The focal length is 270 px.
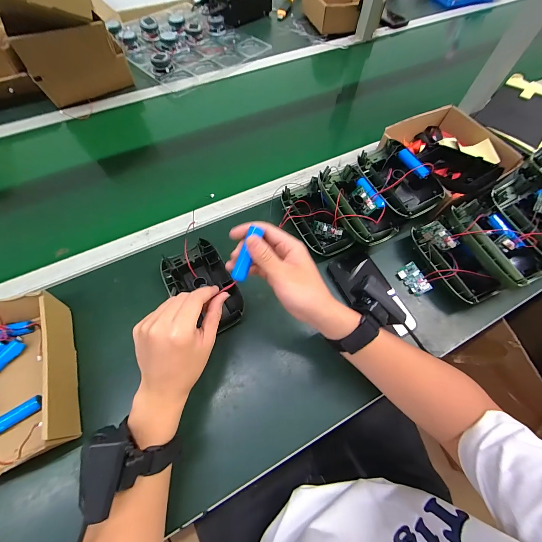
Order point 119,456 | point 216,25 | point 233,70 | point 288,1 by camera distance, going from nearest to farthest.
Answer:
point 119,456, point 233,70, point 216,25, point 288,1

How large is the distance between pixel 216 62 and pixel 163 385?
0.886m

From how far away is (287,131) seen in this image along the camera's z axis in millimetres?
1006

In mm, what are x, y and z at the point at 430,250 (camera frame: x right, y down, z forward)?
(273, -36, 457)

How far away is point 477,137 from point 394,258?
335 mm

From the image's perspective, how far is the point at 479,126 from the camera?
561 mm

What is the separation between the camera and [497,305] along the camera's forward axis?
1.490ft

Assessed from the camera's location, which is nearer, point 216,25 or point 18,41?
point 18,41

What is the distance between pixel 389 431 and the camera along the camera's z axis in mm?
483

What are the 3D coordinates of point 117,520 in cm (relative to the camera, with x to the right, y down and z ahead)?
(-14.8, 24.0, 25.6)

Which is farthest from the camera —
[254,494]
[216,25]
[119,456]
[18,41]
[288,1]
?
[288,1]

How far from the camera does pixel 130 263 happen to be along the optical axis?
0.464 metres

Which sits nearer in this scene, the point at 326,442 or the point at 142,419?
the point at 142,419

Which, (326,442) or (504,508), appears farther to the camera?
(326,442)

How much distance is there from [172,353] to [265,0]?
3.772ft

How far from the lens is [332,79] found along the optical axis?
95.8cm

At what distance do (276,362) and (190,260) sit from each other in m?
0.217

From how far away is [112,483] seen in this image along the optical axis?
0.241 metres

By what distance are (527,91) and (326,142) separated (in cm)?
61.0

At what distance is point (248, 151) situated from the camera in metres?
0.996

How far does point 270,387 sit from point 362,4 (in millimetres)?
1067

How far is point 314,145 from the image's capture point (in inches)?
43.59

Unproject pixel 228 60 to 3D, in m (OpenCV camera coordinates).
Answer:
(-0.125, -0.622, 0.786)
